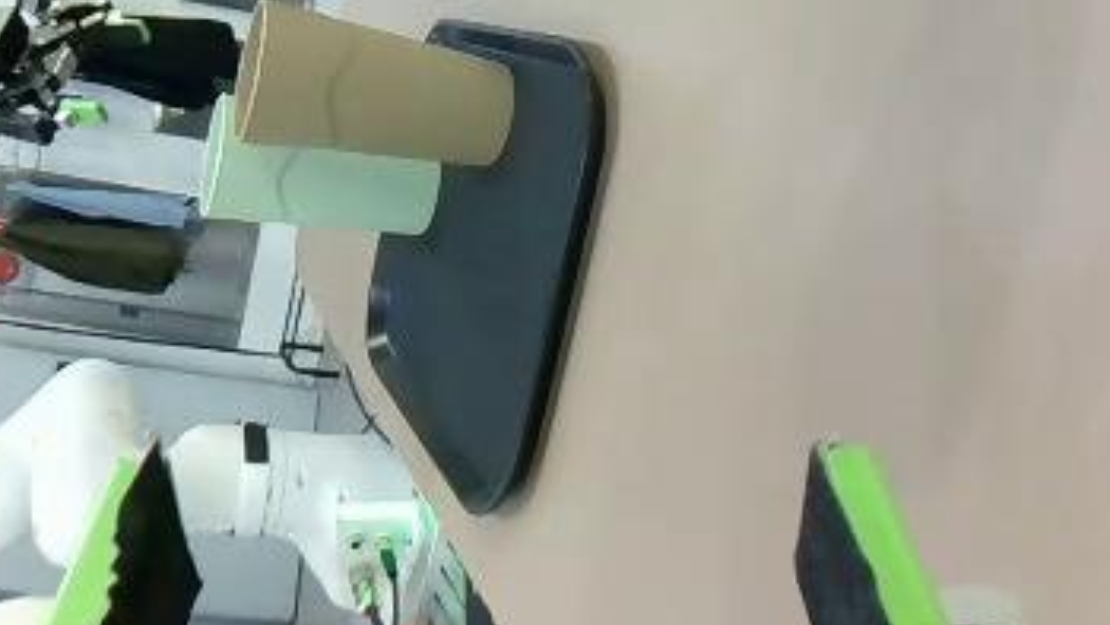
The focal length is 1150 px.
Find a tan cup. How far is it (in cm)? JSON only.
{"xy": [325, 80], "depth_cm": 63.9}
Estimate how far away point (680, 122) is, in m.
0.50
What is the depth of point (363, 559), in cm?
109.5
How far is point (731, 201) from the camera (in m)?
0.45
